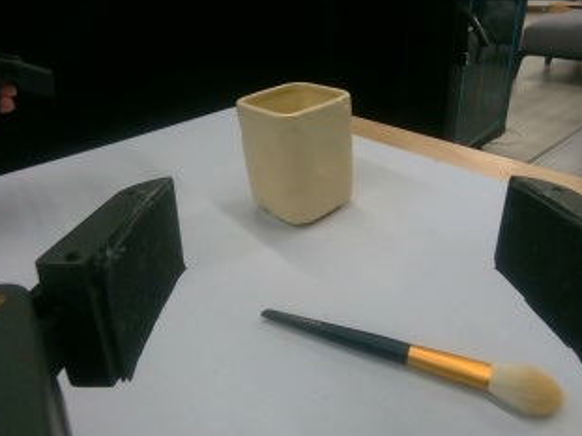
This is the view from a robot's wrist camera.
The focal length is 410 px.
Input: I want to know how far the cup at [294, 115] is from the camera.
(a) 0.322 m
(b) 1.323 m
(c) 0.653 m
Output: a
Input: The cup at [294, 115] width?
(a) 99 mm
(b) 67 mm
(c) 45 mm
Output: a
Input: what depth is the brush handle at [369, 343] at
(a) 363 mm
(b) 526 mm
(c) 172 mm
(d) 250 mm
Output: d
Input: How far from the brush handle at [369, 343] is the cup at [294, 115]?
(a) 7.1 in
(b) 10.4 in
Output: a
